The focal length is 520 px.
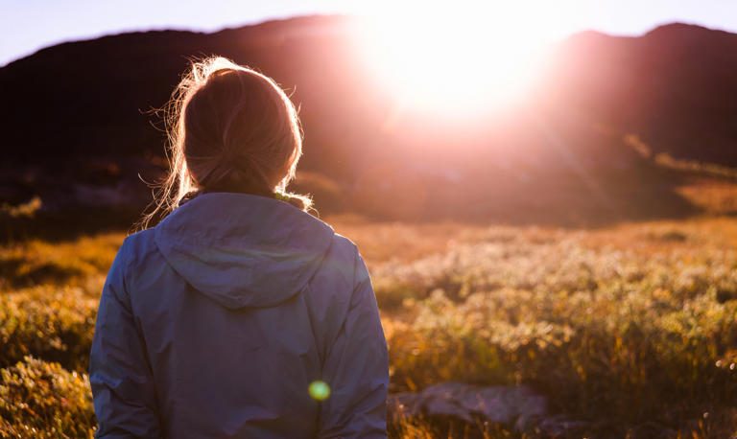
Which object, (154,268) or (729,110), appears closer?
(154,268)

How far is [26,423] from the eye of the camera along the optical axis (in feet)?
11.1

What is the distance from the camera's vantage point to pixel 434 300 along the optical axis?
6.74 metres

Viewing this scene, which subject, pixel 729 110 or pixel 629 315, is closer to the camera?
pixel 629 315

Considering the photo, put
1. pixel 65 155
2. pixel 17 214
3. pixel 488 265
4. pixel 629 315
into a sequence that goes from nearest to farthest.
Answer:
pixel 629 315 → pixel 488 265 → pixel 17 214 → pixel 65 155

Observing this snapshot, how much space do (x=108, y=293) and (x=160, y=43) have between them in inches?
1971

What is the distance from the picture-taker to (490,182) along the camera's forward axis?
33.1m

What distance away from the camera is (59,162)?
86.8 feet

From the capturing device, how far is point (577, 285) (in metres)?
7.51

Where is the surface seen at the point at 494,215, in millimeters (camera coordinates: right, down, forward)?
(6008, -206, 24703)

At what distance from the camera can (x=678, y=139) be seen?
4909 centimetres

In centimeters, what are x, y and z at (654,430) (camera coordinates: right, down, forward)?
(198, 146, 358)

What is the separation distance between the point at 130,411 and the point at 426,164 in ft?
110

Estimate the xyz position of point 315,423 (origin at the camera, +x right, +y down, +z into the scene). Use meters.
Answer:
(-0.19, 0.72, 1.82)

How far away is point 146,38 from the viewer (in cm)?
4831

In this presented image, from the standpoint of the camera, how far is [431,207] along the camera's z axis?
90.2ft

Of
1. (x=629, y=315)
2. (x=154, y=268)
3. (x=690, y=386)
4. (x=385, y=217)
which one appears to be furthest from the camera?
(x=385, y=217)

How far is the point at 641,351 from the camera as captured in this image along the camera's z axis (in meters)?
4.43

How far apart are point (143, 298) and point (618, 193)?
1311 inches

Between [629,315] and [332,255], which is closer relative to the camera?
[332,255]

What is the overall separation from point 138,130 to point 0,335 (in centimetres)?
3351

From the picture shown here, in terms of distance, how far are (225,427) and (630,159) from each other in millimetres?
45889

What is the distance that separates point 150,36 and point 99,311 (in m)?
51.3
